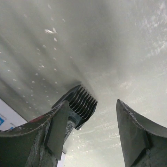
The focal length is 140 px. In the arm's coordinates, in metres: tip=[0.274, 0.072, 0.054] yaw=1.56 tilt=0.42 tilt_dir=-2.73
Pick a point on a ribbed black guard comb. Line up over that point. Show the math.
Ribbed black guard comb: pixel (82, 99)
Spot straight below the gripper: (98, 84)
Error right in the image: about -0.020 m
Error up in the image: about -0.015 m
Image right, in the arm's axes = (cos(yaw), sin(yaw)) = (cos(1.56), sin(1.56)) = (0.011, 1.000)
Image up, in the arm's axes = (-sin(yaw), cos(yaw)) = (-1.000, 0.011)
Move = error right * image right + error up * image up = -0.020 * (0.011, 1.000) + (-0.015) * (-1.000, 0.011) = (0.015, -0.020) m
New position = tip + move = (0.274, 0.072) + (0.015, -0.020) = (0.289, 0.052) m
Length of the move = sqrt(0.015^2 + (-0.020)^2) = 0.025 m
Lined up before the move (within 0.02 m)? 0.025 >= 0.02, so no
